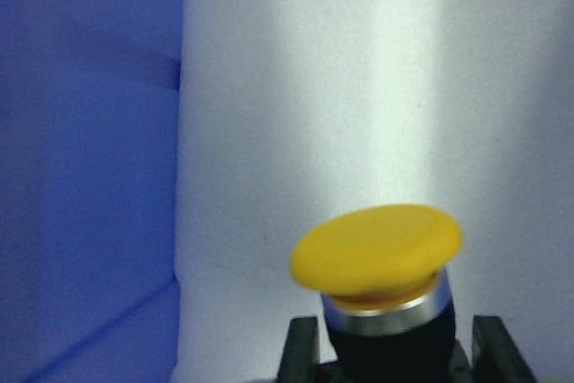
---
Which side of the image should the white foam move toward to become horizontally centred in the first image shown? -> left
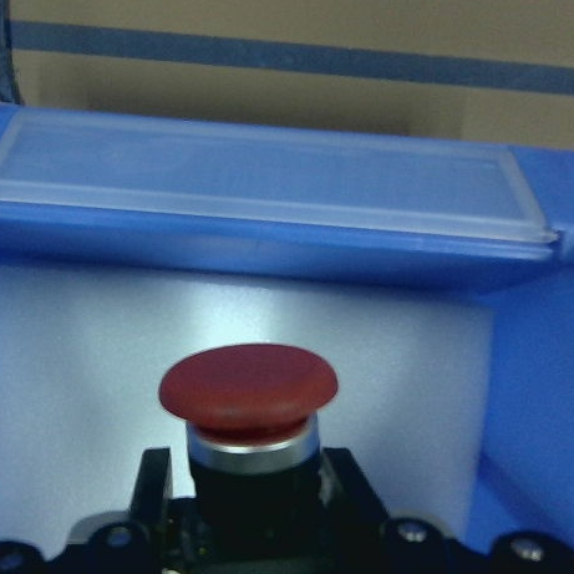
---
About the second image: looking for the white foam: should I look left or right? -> left
